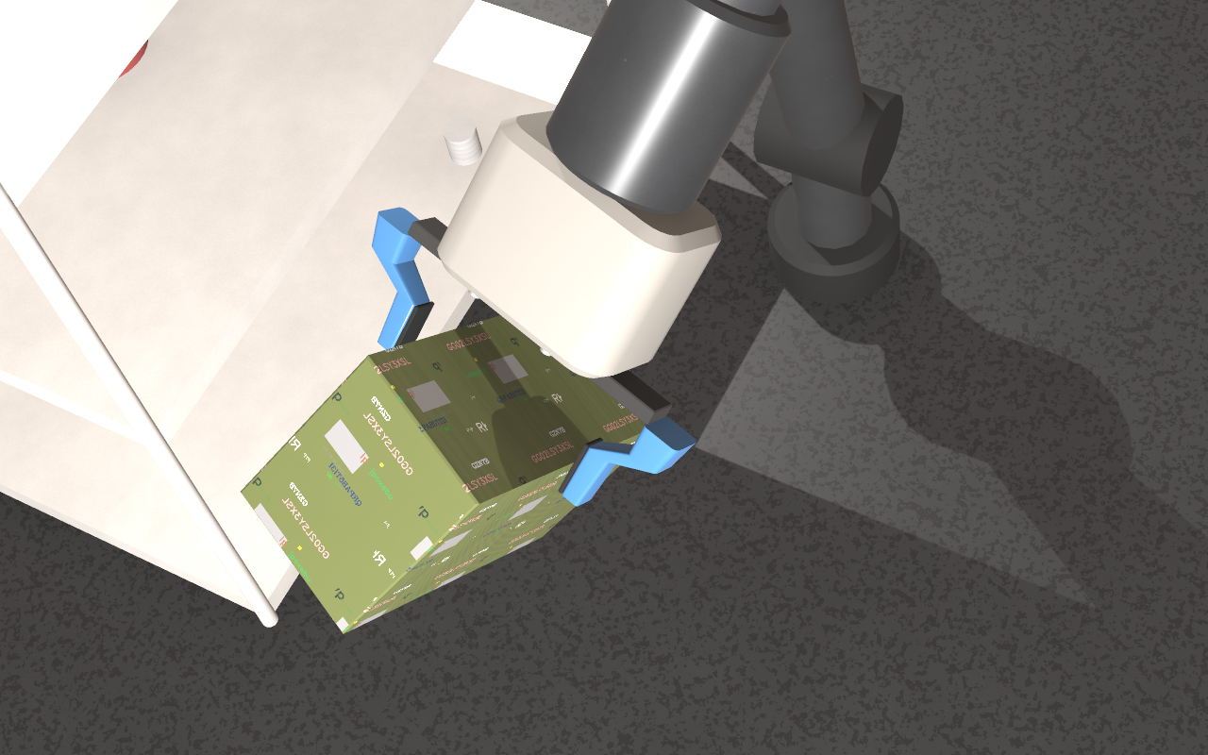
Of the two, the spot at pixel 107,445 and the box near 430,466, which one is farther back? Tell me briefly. Looks like the spot at pixel 107,445.
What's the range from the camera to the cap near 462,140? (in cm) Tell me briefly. 114.0 cm, roughly.
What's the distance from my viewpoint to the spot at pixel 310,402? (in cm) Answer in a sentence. That's 109.0 cm.
